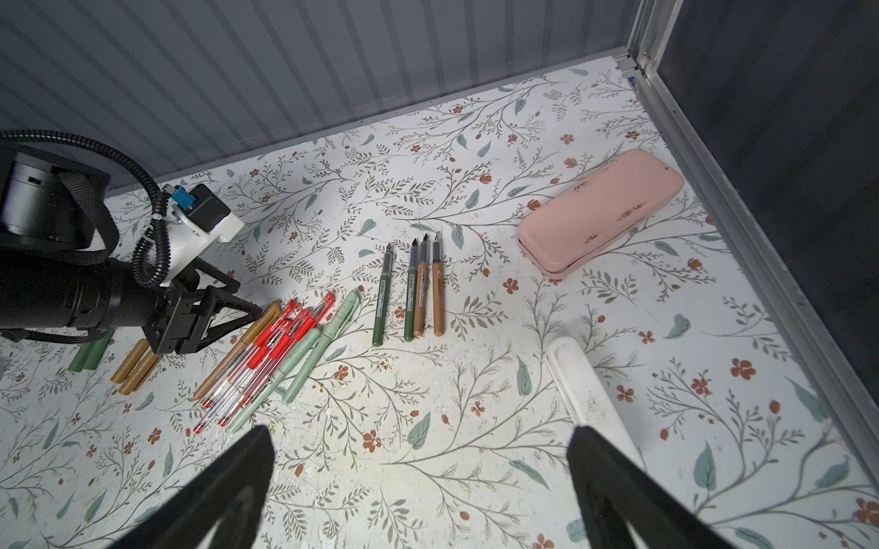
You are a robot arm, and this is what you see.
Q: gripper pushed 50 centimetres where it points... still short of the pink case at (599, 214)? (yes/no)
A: No.
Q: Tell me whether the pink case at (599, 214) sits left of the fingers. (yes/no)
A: No.
